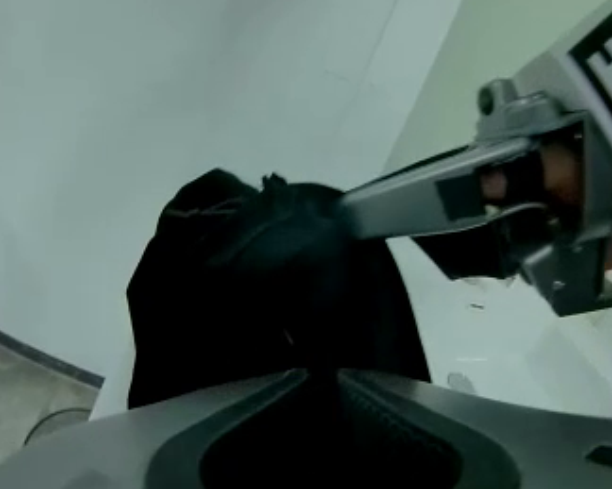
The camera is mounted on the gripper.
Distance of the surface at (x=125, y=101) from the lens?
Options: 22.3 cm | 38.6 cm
38.6 cm
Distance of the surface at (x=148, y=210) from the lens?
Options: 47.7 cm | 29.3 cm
47.7 cm
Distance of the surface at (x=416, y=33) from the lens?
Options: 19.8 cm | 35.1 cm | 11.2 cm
35.1 cm
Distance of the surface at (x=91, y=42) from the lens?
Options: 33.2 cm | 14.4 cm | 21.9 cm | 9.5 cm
33.2 cm
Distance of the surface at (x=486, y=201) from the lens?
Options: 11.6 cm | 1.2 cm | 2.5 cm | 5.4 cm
11.6 cm
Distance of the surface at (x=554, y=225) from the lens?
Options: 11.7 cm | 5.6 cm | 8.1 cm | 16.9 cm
11.7 cm
